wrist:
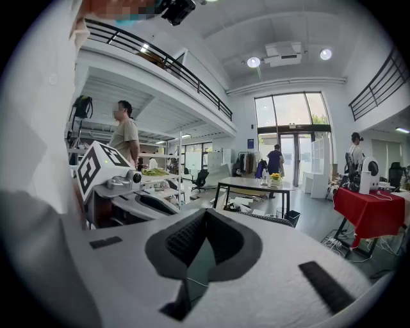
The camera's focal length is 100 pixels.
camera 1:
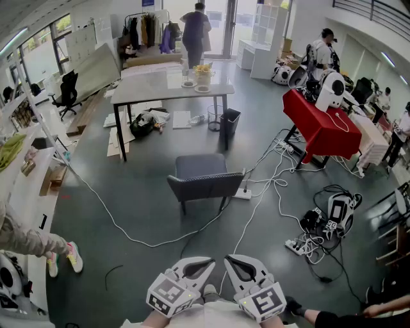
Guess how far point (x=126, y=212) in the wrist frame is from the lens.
0.09 metres
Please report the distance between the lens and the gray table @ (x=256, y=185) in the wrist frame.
1.32 metres
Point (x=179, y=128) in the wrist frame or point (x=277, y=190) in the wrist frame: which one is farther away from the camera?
Point (x=179, y=128) in the wrist frame
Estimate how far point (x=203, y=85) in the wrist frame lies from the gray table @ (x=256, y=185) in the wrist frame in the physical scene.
3.46 metres
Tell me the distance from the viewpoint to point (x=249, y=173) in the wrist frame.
4.04 metres
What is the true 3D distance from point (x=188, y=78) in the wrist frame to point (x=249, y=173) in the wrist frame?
4.26 metres
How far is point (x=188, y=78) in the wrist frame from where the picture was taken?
2.39 metres
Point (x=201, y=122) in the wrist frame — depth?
3.60 metres
